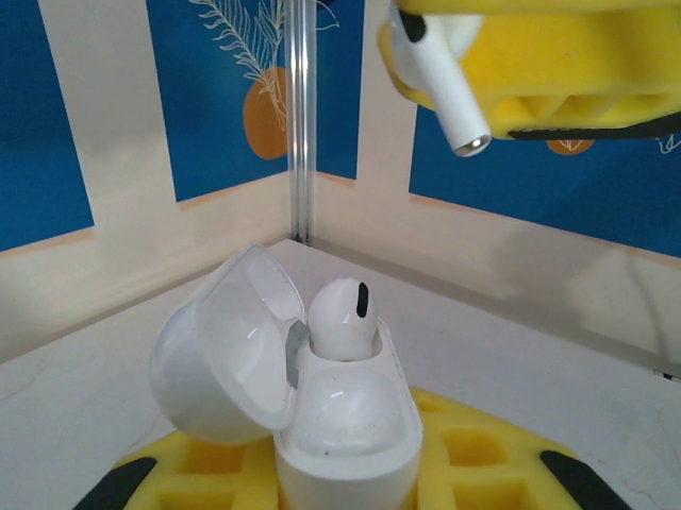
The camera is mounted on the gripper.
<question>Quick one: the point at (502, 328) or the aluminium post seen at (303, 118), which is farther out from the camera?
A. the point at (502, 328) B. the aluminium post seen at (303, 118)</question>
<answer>B. the aluminium post seen at (303, 118)</answer>
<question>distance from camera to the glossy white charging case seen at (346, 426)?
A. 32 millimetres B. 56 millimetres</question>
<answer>B. 56 millimetres</answer>
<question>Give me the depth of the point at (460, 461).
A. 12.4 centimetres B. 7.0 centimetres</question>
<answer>B. 7.0 centimetres</answer>
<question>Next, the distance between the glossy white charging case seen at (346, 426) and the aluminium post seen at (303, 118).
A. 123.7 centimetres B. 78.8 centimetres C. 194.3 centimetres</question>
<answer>B. 78.8 centimetres</answer>
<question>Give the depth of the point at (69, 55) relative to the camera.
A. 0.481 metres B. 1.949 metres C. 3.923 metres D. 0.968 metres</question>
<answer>A. 0.481 metres</answer>
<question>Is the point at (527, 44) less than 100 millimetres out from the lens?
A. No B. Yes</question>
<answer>B. Yes</answer>
